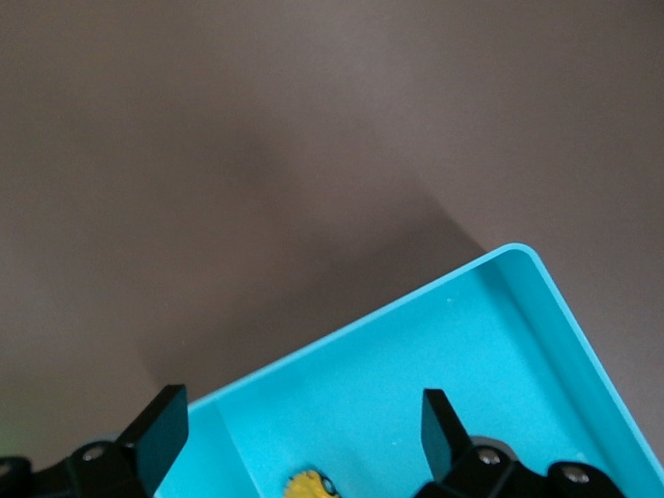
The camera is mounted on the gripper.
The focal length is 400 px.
<question>What is the depth value of point (x=279, y=62) in inches? Roughly is fine.</question>
<answer>15</answer>
<question>What is the depth value of point (x=534, y=66) in inches? Roughly is fine.</question>
<answer>13</answer>
<question>What is the depth value of point (x=320, y=200) in inches? Roughly is fine.</question>
<answer>14</answer>
